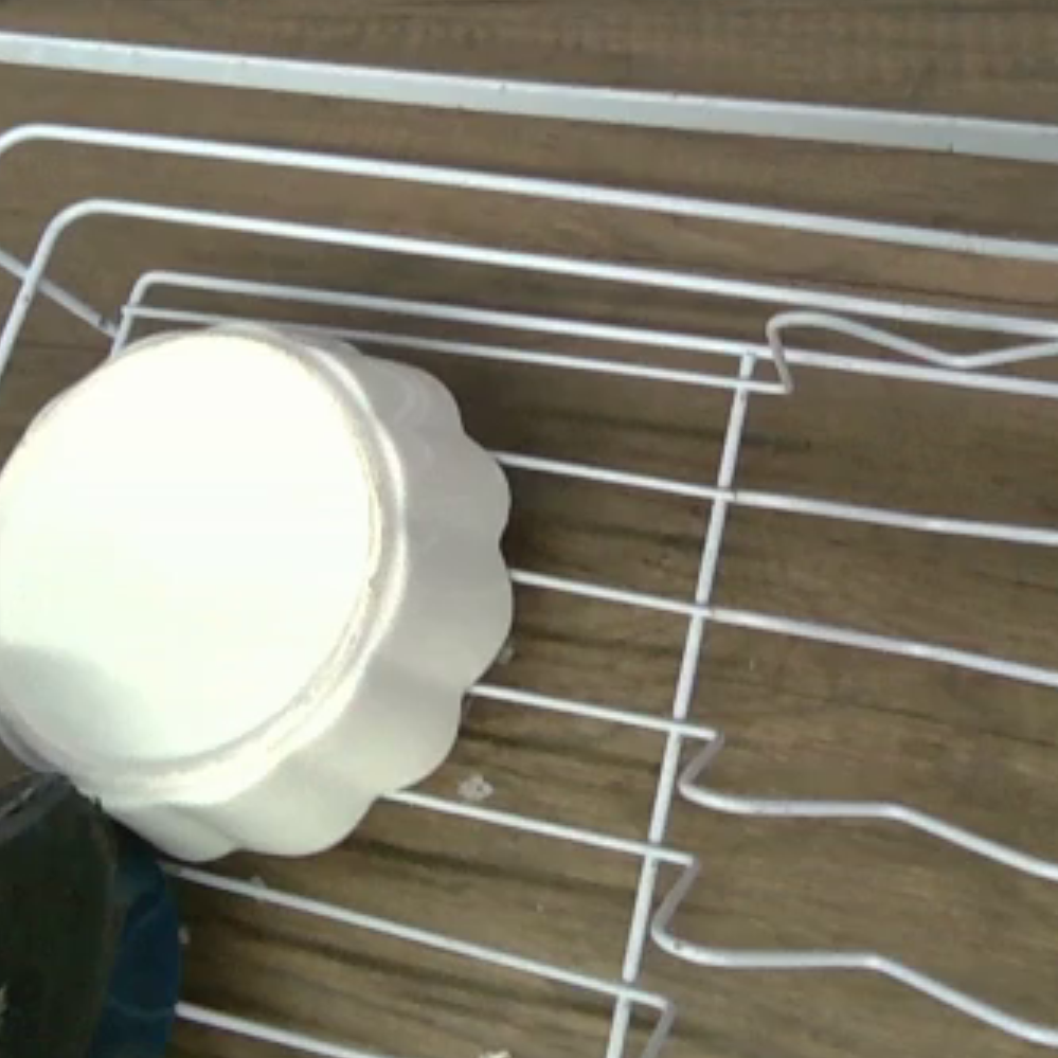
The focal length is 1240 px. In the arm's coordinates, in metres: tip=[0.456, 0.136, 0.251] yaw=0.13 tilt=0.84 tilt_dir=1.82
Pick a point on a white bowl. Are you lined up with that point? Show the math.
White bowl: at (233, 621)
Where the gripper would land if lowered straight down: (806, 897)
Gap right in the picture ≈ -0.126 m
Gap up in the picture ≈ 0.059 m
Picture right, in the arm's axes = (cos(yaw), sin(yaw)) = (cos(0.13), sin(0.13)) = (0.992, 0.130)
Picture up, in the arm's axes = (-sin(yaw), cos(yaw)) = (-0.130, 0.992)
Move = gap right * picture right + gap up * picture up = -0.126 * (0.992, 0.130) + 0.059 * (-0.130, 0.992) = (-0.133, 0.042) m
New position = tip + move = (0.456, 0.136) + (-0.133, 0.042) = (0.323, 0.178) m
Distance to move = sqrt((-0.133)^2 + 0.042^2) = 0.139 m
Lined up (within 0.02 m)? 0.139 >= 0.02, so no
